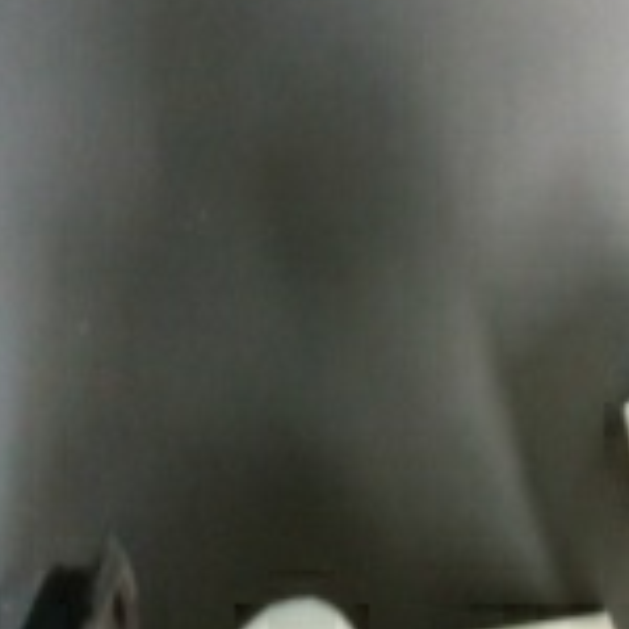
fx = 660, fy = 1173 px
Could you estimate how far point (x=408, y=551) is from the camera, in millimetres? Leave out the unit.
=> 122
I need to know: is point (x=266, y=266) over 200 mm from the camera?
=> no
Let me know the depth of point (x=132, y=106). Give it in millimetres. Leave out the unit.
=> 99
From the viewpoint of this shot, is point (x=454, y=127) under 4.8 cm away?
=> no
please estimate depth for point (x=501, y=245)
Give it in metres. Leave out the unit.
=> 0.107
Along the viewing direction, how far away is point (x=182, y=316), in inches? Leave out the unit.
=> 4.2
